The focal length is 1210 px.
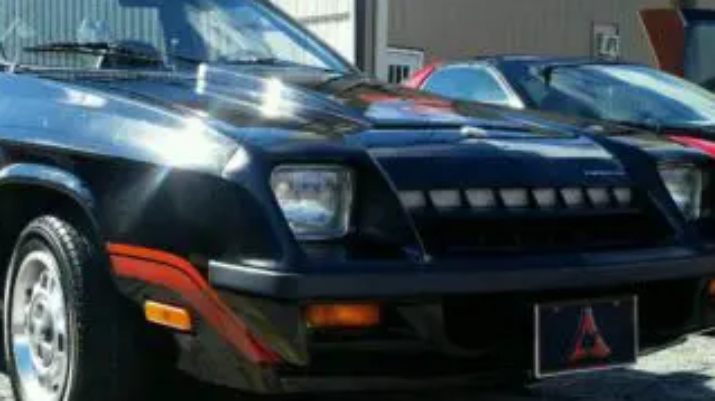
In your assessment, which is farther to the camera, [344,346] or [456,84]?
[456,84]

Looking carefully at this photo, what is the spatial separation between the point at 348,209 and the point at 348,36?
12.6 metres

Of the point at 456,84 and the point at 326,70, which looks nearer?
the point at 326,70

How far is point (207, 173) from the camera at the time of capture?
110 inches

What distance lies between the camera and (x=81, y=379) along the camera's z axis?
10.2 ft

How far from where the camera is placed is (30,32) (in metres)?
3.93

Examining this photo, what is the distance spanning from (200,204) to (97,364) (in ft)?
1.97

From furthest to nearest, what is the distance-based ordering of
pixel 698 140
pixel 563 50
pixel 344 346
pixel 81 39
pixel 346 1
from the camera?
pixel 563 50
pixel 346 1
pixel 698 140
pixel 81 39
pixel 344 346

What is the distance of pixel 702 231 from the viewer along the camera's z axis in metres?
3.51

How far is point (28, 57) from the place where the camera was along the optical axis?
12.5ft

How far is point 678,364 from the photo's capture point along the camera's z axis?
4773 millimetres

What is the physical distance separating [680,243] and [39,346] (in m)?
1.79

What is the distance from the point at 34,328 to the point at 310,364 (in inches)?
41.1

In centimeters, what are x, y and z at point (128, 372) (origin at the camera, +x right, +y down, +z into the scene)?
(-60, 45, 313)

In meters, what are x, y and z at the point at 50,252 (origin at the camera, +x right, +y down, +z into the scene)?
(-0.84, 0.14, 3.26)

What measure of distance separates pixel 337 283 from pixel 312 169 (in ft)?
0.97

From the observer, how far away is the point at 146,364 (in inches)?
124

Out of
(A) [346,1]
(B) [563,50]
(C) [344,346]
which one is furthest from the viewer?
(B) [563,50]

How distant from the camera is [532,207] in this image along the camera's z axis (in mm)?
3029

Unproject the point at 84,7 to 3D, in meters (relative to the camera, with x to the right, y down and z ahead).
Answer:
(-0.93, -0.66, 4.08)

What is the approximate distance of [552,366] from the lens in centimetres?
291

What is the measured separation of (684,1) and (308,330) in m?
13.6
